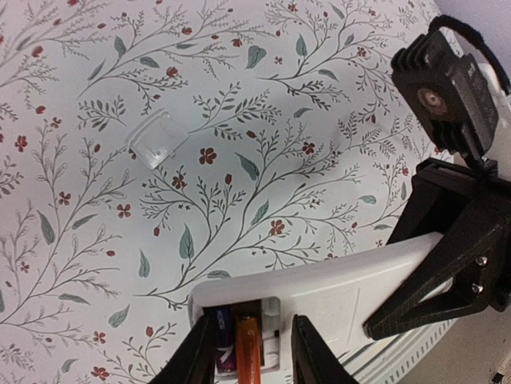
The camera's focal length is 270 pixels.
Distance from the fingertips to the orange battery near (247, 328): 0.3 cm.
